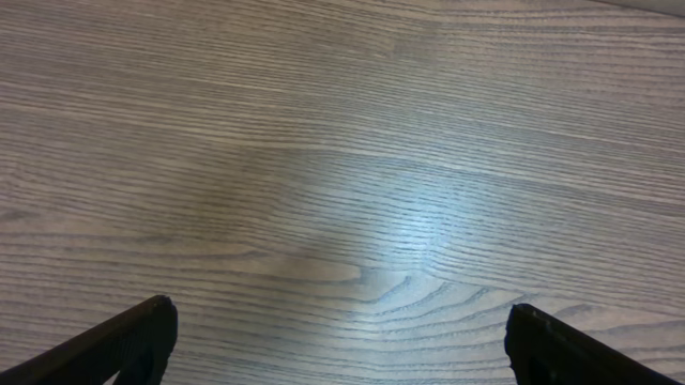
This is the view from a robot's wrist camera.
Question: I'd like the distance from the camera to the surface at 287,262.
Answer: 10.6 inches

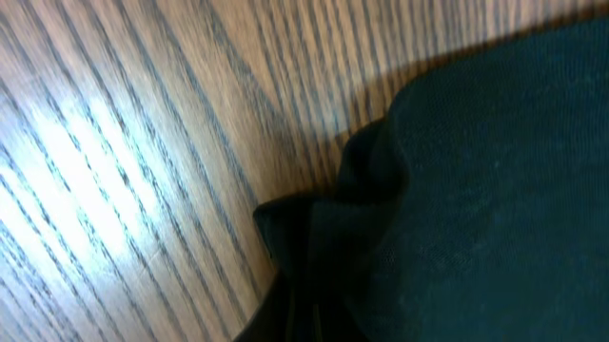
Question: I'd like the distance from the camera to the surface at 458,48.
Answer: 3.3 inches

